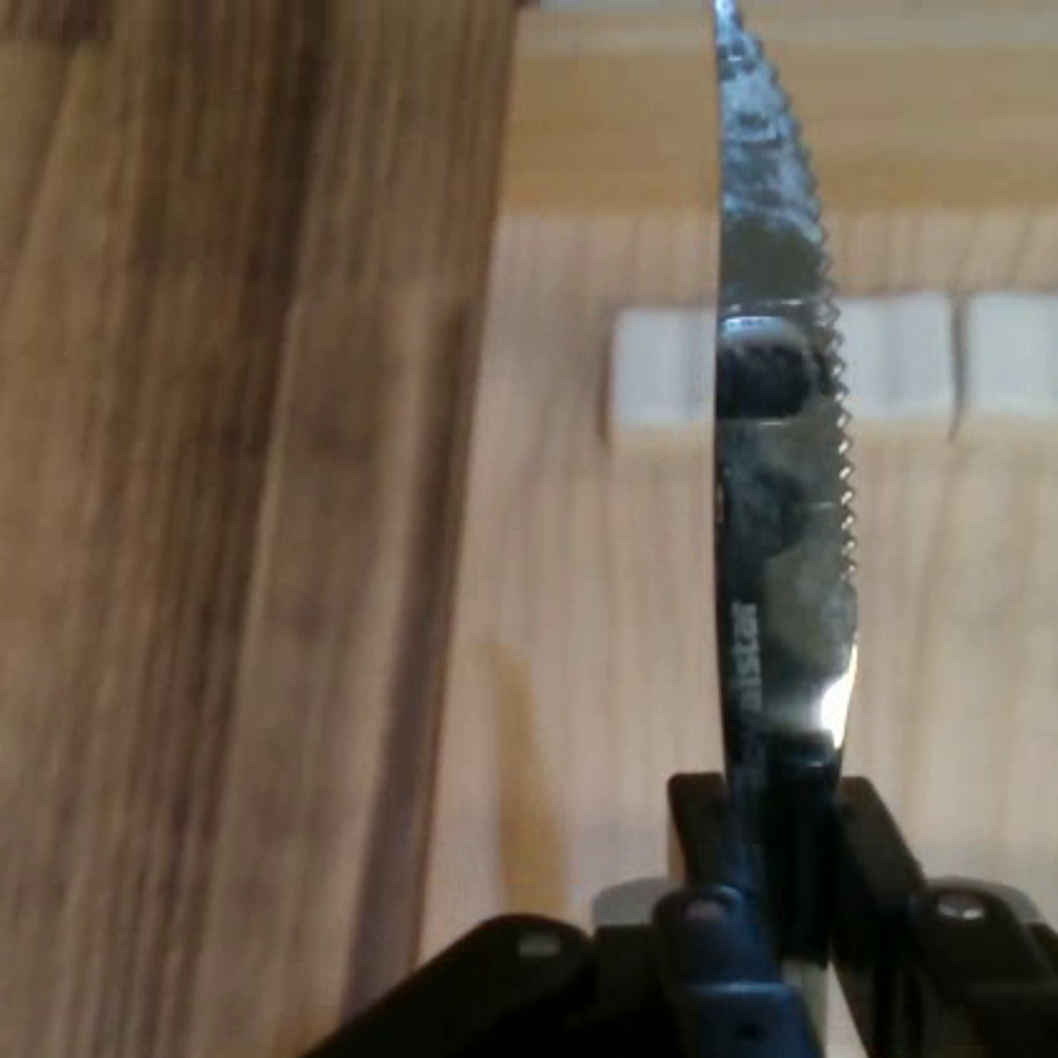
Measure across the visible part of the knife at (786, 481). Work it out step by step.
True span ≈ 1.5 cm
Edges: (714, 484), (847, 479)
Span in the image = sqrt((847 - 714)^2 + (484 - 479)^2) = 133 px
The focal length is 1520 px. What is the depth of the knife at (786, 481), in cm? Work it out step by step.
Distance from the camera = focal length * true span / span in the image = 1520 * 1.5 / 133 = 17.1 cm
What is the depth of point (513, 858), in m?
0.463
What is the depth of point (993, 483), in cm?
47.4
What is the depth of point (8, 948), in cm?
36.4
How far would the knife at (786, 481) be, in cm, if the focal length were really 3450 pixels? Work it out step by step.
Distance from the camera = focal length * true span / span in the image = 3450 * 1.5 / 133 = 38.9 cm
